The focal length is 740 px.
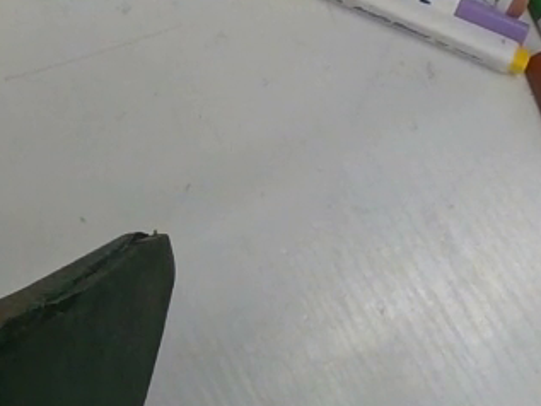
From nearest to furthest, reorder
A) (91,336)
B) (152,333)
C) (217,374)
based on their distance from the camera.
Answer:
(91,336)
(152,333)
(217,374)

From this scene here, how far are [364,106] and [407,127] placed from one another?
1.8 cm

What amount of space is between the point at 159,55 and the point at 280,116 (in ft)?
0.17

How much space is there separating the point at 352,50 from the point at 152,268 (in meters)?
0.17

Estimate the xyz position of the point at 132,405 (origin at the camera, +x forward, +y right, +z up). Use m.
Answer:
(0.137, -0.023, -0.035)

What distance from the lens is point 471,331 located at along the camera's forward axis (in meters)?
0.26

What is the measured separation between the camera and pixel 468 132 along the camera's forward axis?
0.28 metres

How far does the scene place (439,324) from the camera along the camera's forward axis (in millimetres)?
265

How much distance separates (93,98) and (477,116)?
0.478 feet

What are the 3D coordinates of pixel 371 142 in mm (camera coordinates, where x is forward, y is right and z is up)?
(280, 39, 23)

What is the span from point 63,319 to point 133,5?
209 millimetres

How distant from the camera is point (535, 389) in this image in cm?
25.9

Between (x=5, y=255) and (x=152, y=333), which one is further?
(x=5, y=255)

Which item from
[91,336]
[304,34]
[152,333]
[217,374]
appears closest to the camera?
[91,336]

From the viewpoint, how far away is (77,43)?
0.953 feet

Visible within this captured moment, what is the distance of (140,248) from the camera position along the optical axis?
0.14 m

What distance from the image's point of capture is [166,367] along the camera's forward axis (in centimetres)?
26.3

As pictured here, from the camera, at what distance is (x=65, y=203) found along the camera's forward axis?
276mm

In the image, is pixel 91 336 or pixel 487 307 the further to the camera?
pixel 487 307

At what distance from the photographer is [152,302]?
14.7 cm

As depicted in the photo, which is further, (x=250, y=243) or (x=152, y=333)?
(x=250, y=243)

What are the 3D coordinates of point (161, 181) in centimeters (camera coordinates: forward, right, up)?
(27.8, -3.8, 0.8)
